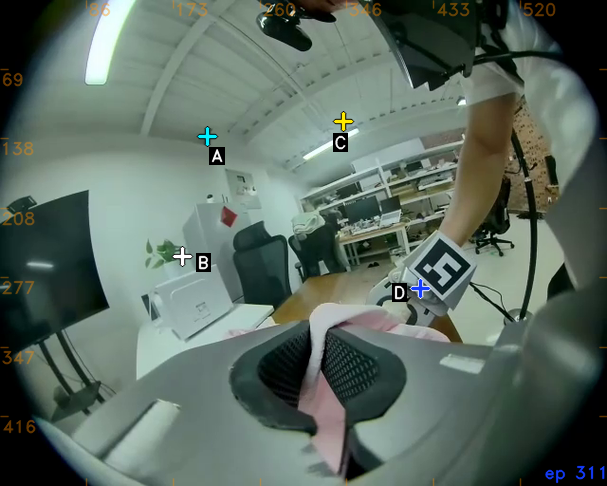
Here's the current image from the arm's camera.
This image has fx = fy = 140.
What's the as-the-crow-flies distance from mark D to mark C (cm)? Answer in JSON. {"result_cm": 324.0}
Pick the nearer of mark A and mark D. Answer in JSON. {"result": "mark D"}
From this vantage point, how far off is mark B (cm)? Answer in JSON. {"result_cm": 118.2}
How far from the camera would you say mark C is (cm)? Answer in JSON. {"result_cm": 221.9}
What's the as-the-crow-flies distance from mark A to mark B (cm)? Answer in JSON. {"result_cm": 178.9}
